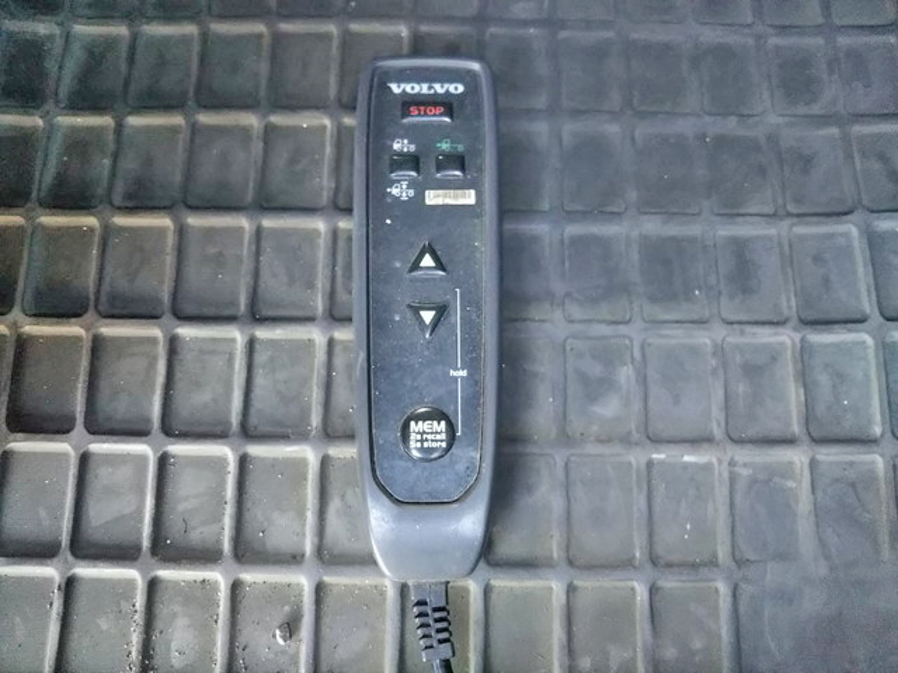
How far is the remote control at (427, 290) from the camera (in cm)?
29.2
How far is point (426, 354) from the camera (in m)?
0.278
